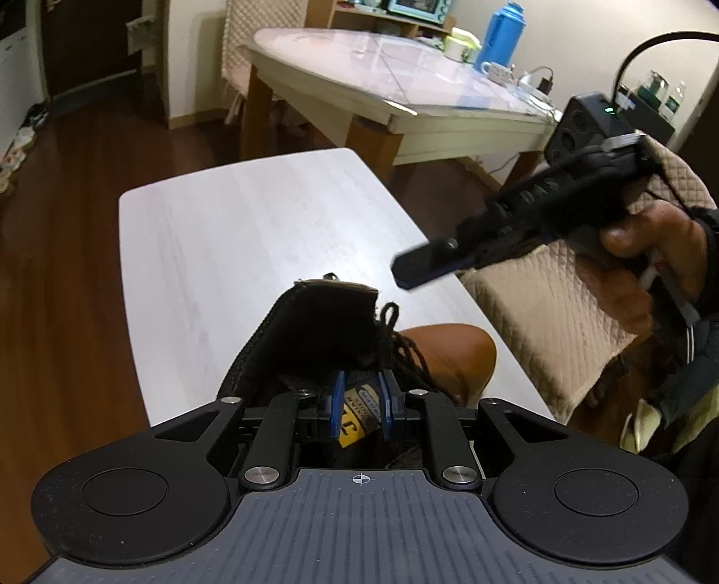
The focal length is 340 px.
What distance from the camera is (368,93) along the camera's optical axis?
536mm

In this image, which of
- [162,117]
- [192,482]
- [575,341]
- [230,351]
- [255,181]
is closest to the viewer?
[192,482]

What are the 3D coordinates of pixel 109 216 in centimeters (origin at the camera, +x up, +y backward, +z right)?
(34.8, -113.2, -108.2)

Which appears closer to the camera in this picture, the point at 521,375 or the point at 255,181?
the point at 521,375

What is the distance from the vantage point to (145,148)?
143.1 cm

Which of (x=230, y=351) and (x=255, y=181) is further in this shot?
(x=255, y=181)

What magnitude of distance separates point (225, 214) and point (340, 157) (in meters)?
0.21

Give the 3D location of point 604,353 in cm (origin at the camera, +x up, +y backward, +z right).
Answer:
(-15.7, -73.0, 67.7)

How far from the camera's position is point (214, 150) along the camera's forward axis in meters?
1.52

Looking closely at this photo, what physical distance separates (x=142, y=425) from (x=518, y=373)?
0.94 m

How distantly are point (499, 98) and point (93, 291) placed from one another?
150.8cm

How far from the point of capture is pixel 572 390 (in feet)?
2.05

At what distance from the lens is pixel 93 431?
0.69 m

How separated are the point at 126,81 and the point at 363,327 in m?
3.33

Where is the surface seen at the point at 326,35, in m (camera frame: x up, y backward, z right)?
(0.839, -0.835, -0.102)

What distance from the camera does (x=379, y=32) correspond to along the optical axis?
158.1cm

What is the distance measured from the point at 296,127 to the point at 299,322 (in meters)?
1.78

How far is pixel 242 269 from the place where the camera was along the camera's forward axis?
14.70 inches

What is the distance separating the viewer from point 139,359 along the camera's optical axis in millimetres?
287

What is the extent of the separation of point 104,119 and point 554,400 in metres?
2.76

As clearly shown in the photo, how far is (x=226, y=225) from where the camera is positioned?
15.78 inches

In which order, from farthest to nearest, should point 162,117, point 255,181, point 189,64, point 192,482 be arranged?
point 162,117
point 189,64
point 255,181
point 192,482
